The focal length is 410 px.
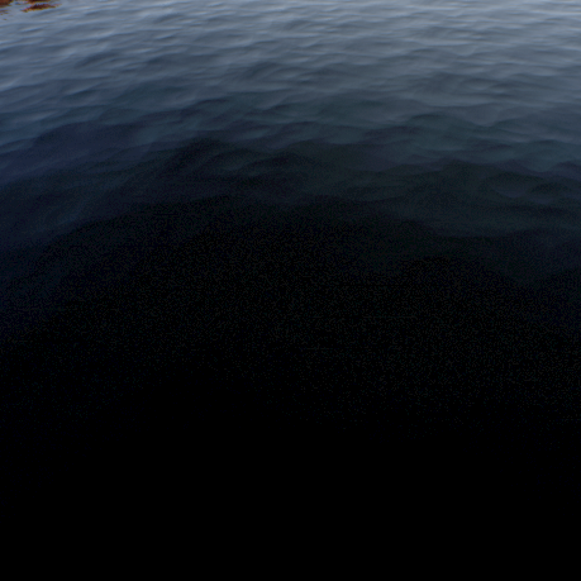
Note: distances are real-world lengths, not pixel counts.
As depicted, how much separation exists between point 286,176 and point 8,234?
17.9m

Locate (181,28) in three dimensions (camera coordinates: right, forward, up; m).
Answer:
(-15.48, 58.24, 37.64)

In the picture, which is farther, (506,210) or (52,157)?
(52,157)

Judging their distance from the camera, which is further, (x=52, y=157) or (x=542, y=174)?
(x=52, y=157)

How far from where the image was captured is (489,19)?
196ft

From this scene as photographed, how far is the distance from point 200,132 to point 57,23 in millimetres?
45850

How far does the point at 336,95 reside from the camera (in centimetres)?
3967

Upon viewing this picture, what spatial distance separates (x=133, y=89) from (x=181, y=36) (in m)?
19.7

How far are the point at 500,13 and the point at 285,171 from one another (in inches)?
2331

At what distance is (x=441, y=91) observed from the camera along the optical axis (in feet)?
131

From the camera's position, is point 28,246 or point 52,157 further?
point 52,157

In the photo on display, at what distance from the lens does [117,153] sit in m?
32.3

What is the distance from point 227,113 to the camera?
37.2m

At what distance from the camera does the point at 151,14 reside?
6426cm

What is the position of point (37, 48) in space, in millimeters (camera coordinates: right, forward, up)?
(-31722, 52173, 30523)

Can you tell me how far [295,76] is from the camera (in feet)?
143

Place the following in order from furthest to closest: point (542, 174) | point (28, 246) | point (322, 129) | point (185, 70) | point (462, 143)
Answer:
point (185, 70)
point (322, 129)
point (462, 143)
point (542, 174)
point (28, 246)

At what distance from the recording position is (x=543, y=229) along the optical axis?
2407 centimetres

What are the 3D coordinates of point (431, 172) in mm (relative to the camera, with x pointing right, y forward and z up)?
(10328, 28986, 8664)

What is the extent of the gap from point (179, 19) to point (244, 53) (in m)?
20.7

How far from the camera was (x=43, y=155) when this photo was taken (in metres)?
32.4

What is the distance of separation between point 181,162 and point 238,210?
26.5ft

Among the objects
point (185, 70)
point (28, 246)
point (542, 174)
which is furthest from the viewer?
point (185, 70)
